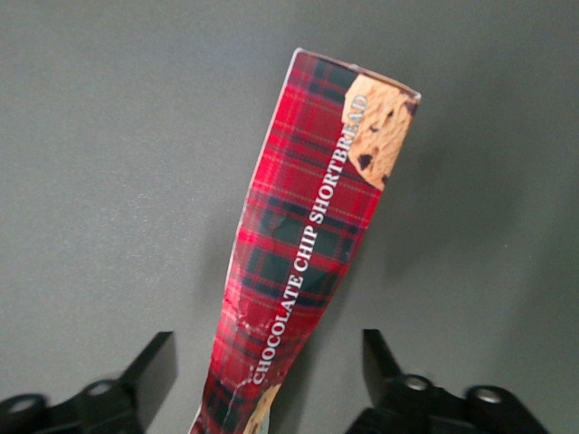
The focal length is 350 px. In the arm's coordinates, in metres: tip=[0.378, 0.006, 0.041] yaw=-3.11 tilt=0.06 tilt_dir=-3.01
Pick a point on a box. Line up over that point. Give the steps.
Box: pixel (304, 245)
Where the gripper would land: (266, 334)
Offset right in the image ≈ 0.015 m
Offset up in the image ≈ 0.050 m
Image right, in the arm's axes = (cos(yaw), sin(yaw)) = (cos(-3.11), sin(-3.11)) = (-1.000, -0.032)
Image up, in the arm's axes = (-sin(yaw), cos(yaw)) = (0.032, -1.000)
Move = offset right × image right + offset up × image up = 0.015 × (-1.000, -0.032) + 0.050 × (0.032, -1.000) = (-0.013, -0.050) m
Target = tip + move = (0.378, 0.006) + (-0.013, -0.050) = (0.365, -0.044) m
Length of the move = √((-0.013)² + (-0.050)²) = 0.052 m
Lined up already (within 0.02 m)? 0.052 ≥ 0.02, so no
